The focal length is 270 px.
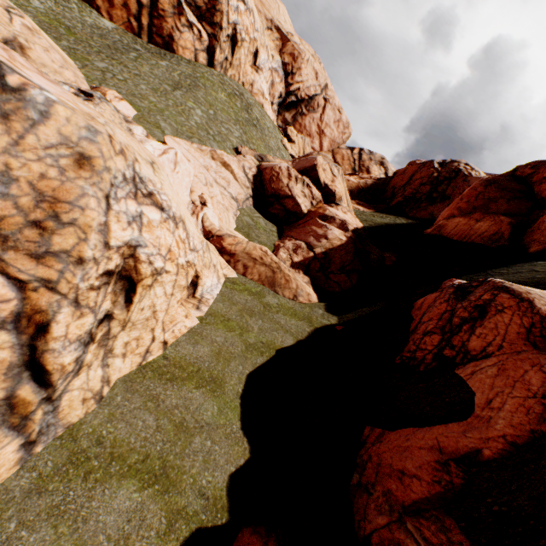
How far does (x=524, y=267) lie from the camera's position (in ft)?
48.9

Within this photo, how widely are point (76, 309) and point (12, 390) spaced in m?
1.95

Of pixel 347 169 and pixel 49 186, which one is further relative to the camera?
pixel 347 169

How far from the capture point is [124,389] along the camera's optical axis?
8406mm

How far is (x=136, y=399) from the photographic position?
8328mm

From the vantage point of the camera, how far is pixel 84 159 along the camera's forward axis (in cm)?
635

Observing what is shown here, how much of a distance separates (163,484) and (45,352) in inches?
173

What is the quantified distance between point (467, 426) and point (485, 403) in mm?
897

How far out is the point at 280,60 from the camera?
5509 centimetres

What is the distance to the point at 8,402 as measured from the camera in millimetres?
5711

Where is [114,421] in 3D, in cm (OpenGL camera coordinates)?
(-443, -417, -764)

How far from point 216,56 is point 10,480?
162 feet

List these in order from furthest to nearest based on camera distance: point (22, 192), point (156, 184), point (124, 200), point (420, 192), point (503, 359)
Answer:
1. point (420, 192)
2. point (503, 359)
3. point (156, 184)
4. point (124, 200)
5. point (22, 192)

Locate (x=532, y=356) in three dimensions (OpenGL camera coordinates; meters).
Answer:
(7.92, -2.54, -8.32)

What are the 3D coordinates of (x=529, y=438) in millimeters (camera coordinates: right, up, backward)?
(6474, -4169, -6895)

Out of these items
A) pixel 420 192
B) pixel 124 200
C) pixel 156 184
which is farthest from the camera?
pixel 420 192

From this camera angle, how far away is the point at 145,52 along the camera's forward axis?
31906 millimetres

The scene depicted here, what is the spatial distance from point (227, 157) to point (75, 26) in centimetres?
2182

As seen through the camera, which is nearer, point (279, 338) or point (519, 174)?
point (279, 338)

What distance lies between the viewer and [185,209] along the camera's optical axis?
36.9ft

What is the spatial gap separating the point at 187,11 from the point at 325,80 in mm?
37710

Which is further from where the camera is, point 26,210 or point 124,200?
point 124,200

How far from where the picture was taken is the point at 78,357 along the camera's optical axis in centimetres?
661
